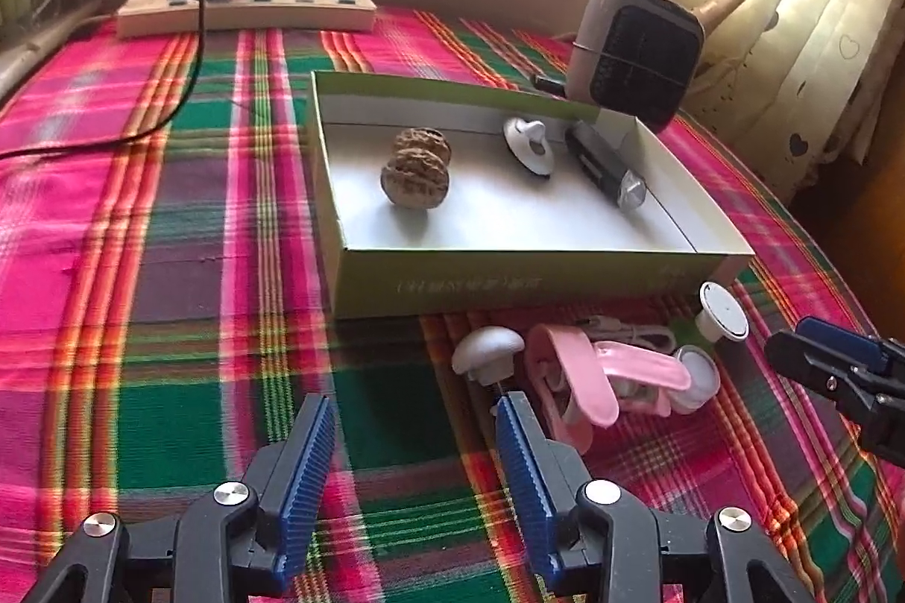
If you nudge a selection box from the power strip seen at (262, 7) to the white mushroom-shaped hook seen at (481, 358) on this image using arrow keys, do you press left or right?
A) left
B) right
B
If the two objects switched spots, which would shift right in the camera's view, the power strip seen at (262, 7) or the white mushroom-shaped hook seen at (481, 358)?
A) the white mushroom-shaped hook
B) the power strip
B
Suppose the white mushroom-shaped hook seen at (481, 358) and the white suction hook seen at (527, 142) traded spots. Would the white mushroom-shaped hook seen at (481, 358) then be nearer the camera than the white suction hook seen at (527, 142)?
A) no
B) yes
A
